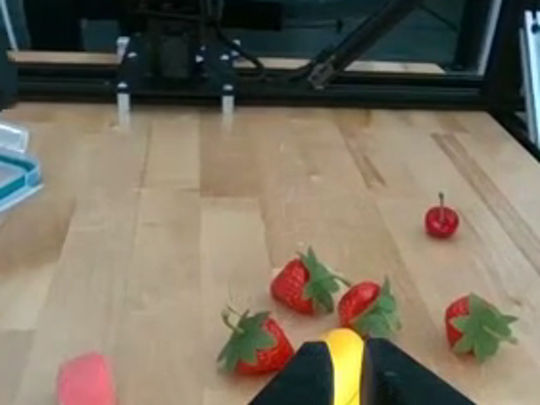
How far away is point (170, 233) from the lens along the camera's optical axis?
449 millimetres

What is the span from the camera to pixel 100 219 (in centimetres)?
45.9

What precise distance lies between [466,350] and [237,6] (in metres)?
0.694

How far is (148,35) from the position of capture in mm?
660

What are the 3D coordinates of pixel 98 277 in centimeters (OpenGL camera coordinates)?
(-10.9, -4.8, -39.9)

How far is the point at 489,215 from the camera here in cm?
50.1

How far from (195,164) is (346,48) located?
0.752 feet

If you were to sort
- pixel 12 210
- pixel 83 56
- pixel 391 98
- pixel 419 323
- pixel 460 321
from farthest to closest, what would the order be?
pixel 83 56
pixel 391 98
pixel 12 210
pixel 419 323
pixel 460 321

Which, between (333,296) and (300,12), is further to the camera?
(300,12)

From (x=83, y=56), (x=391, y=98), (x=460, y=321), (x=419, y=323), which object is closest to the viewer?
(x=460, y=321)

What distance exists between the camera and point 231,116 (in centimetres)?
65.6

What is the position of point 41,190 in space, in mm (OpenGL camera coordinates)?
(-177, 8, -492)

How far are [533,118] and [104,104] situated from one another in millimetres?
441

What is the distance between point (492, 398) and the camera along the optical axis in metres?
0.321

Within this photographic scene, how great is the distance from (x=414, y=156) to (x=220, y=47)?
0.257m

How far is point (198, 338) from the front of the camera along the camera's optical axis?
351 mm

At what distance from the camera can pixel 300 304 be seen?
36.6 centimetres

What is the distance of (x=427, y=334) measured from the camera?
365 mm

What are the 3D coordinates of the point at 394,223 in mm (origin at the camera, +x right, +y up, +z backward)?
(97, -17, -482)

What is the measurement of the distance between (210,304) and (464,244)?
0.655 ft

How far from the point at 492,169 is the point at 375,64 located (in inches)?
9.87

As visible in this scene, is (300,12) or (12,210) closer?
(12,210)

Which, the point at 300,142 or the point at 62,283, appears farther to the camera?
the point at 300,142
